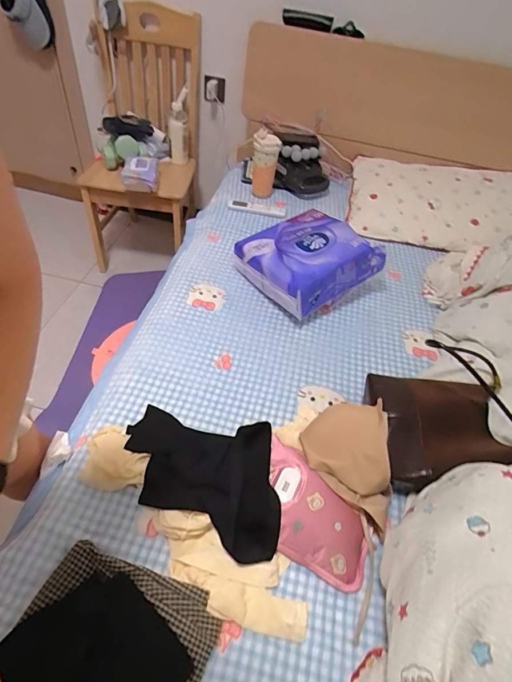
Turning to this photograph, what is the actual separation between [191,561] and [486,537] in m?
0.41

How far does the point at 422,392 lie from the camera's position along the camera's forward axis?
0.76 m

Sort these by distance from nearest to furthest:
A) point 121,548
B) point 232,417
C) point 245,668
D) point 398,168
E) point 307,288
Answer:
point 245,668 < point 121,548 < point 232,417 < point 307,288 < point 398,168

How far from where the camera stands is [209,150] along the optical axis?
5.231 feet

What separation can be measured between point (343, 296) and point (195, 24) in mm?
1086

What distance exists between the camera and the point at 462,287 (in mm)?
1016

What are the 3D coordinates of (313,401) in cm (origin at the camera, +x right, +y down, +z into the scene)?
(12.2, 12.8, 83.5)

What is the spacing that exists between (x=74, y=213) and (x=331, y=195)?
1.07m

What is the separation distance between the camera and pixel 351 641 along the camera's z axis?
22.35 inches

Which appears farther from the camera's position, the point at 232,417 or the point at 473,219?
the point at 473,219

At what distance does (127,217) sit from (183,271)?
40.65 inches

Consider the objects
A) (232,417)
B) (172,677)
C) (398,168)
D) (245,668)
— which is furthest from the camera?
(398,168)

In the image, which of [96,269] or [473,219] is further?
[96,269]

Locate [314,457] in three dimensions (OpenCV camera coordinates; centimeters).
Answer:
(10.2, 20.2, 68.0)

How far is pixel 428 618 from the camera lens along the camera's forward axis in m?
0.43

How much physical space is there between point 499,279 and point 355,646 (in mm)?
855

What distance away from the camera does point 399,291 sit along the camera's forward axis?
110.6 centimetres

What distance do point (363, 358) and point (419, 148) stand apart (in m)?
0.81

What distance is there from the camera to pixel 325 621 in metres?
0.58

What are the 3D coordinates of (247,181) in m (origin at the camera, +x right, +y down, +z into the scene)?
(-0.029, -0.552, 1.354)

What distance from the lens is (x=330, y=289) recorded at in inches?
36.30

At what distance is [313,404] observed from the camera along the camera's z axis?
0.83 metres

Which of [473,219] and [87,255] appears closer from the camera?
[473,219]
